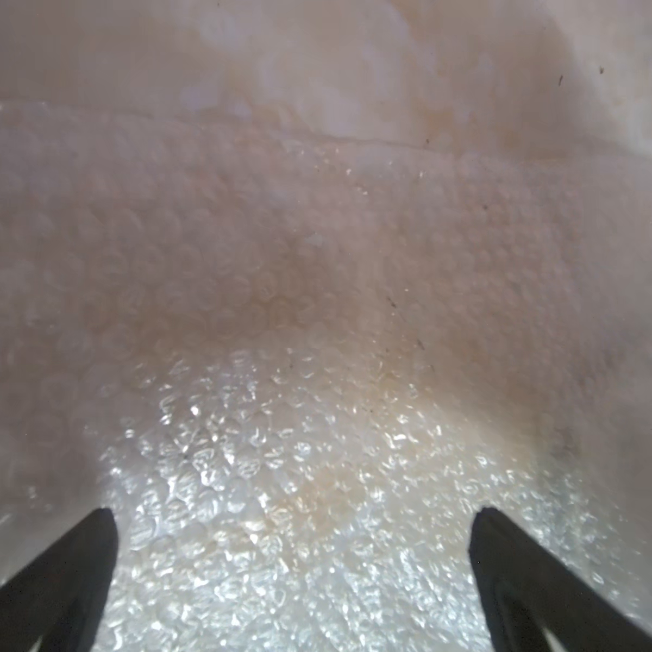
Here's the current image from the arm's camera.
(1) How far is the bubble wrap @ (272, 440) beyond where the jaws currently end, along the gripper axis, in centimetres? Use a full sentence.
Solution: Counting only the direction the gripper points, the bubble wrap @ (272, 440) is ahead of the jaw tips by 3.8 cm.
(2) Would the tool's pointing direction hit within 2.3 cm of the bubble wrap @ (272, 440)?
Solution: yes
